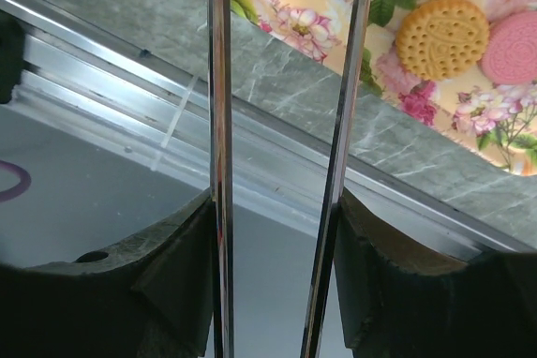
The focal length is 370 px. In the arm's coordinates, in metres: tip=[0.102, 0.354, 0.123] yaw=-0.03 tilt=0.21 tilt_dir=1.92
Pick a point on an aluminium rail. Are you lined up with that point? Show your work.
Aluminium rail: at (172, 130)
Spot straight below the gripper: (297, 65)
Offset right in the image ≈ -0.092 m
Offset up in the image ≈ -0.056 m
Image right, in the arm's axes = (cos(yaw), sin(yaw)) = (cos(-0.03), sin(-0.03)) = (1.000, -0.030)
Image up, in the arm's axes = (-sin(yaw), cos(yaw)) = (0.030, 1.000)
Move = offset right · image right + offset up · image up = -0.092 · (1.000, -0.030) + (-0.056) · (0.030, 1.000) = (-0.094, -0.053) m
Target = tip + move = (0.102, 0.354) + (-0.094, -0.053) = (0.008, 0.301) m
Length of the move = √((-0.094)² + (-0.053)²) = 0.108 m
Lined up (within 0.02 m)? 0.108 ≥ 0.02, so no
